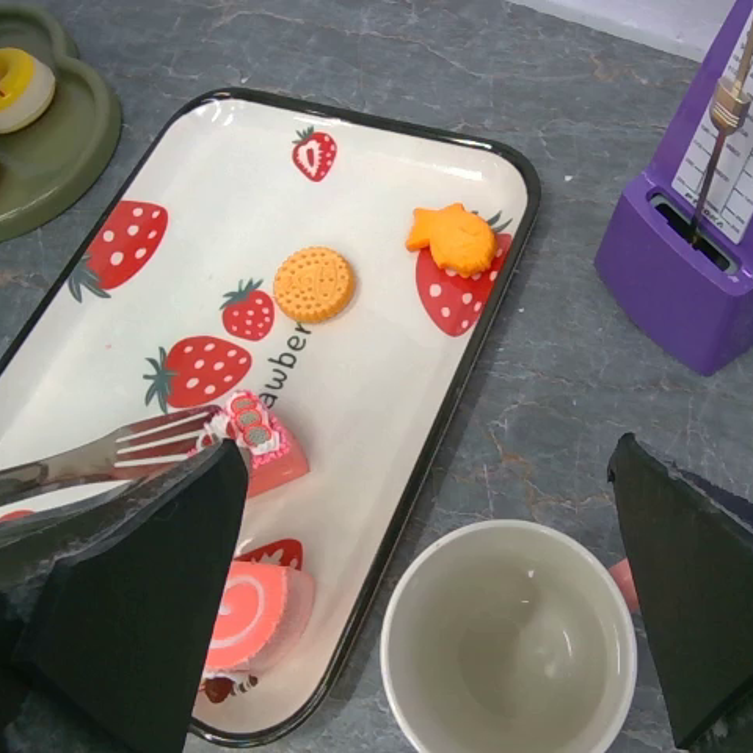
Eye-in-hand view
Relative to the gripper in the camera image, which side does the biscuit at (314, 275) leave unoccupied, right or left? Right
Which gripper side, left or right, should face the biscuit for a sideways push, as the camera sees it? Left
